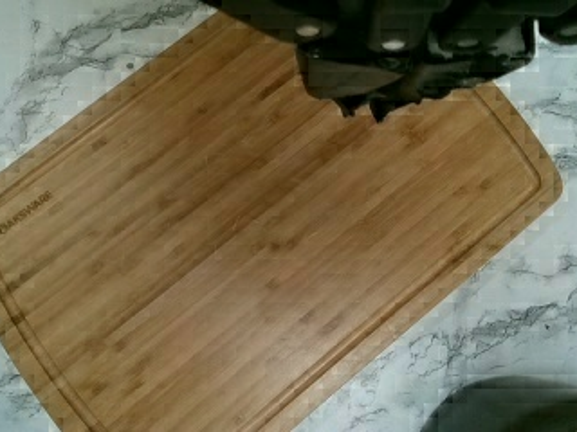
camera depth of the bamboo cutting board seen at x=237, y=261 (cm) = 42
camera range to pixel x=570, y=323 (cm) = 43
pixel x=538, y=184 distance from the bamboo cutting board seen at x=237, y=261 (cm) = 24
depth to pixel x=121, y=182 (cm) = 44
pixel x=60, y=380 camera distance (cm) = 41
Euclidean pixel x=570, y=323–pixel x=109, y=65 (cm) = 43
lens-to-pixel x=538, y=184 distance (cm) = 44
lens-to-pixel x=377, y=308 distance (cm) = 42
